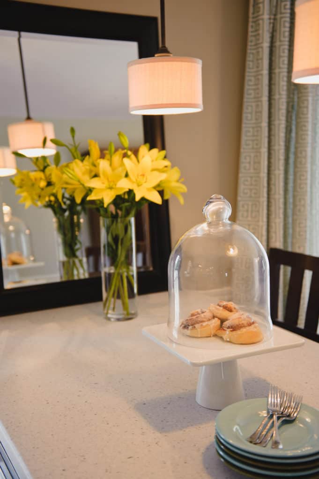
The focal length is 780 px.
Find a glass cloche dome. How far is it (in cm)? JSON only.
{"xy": [218, 283], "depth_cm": 155.3}
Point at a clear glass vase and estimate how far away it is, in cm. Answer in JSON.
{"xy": [118, 268], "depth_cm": 192.6}
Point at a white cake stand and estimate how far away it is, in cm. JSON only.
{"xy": [220, 363], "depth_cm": 145.4}
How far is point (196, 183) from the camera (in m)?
2.33
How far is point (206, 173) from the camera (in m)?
2.35
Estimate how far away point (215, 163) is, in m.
2.36
